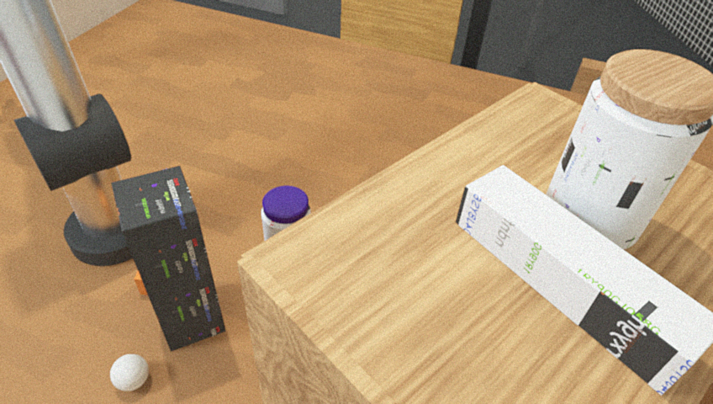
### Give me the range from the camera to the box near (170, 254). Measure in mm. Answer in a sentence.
The box near (170, 254) lies at roughly 519 millimeters from the camera.

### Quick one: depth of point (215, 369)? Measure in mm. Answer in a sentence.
From where the picture was taken, point (215, 369) is about 613 millimeters away.

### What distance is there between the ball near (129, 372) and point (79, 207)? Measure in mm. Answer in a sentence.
Measured in 3D, the distance from the ball near (129, 372) to point (79, 207) is 231 millimeters.

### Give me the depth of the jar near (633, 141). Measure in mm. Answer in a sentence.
Measured from the camera, the jar near (633, 141) is 335 millimeters away.

